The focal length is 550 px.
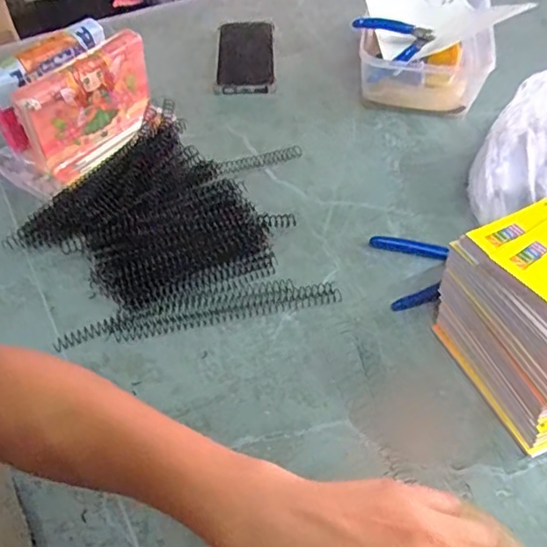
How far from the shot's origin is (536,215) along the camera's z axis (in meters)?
0.422

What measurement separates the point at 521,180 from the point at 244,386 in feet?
1.121

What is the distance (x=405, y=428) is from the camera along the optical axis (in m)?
0.427

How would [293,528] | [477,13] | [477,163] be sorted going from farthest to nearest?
[477,13] → [477,163] → [293,528]

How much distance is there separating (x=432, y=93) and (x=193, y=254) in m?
0.400

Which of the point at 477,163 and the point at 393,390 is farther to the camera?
the point at 477,163

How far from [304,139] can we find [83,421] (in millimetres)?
499

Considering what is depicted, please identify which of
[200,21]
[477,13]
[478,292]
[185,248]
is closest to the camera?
[478,292]

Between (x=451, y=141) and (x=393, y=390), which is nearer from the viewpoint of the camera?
(x=393, y=390)

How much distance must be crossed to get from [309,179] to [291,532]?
480 millimetres

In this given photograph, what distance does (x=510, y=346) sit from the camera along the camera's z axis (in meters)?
0.416

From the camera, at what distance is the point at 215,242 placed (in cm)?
54.0

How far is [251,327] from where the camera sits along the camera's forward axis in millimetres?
499

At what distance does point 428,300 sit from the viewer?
0.513 meters

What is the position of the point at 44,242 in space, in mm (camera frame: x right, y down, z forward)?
(-234, -31, 559)

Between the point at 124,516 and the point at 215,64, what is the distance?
25.72 inches

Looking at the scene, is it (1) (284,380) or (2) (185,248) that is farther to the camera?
(2) (185,248)

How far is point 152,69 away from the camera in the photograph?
0.795 metres

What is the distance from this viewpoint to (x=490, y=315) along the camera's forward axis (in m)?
0.424

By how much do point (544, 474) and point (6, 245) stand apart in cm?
53.2

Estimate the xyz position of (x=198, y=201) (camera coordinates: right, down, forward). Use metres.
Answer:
(-0.077, -0.072, 0.568)

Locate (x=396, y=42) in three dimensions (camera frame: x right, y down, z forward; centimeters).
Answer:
(16.0, -30.1, 75.4)

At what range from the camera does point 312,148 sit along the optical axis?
0.683 m
